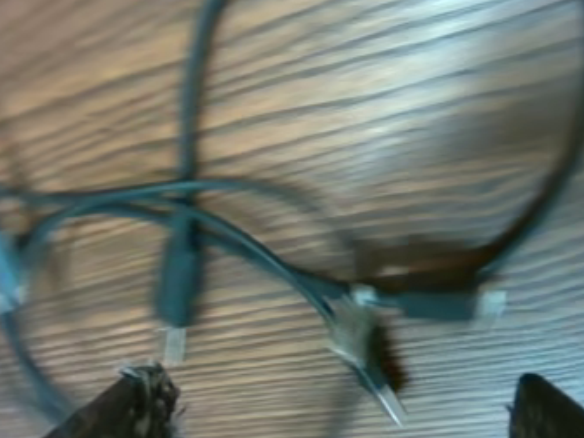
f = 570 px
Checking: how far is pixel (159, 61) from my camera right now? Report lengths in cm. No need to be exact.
~18 cm.
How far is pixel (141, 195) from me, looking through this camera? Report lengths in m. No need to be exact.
~0.19 m.
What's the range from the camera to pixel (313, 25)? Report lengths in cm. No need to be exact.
~15 cm.
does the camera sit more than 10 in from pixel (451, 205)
No.
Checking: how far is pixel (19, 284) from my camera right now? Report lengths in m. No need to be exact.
~0.23 m.
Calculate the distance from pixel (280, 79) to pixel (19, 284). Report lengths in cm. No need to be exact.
~13 cm.
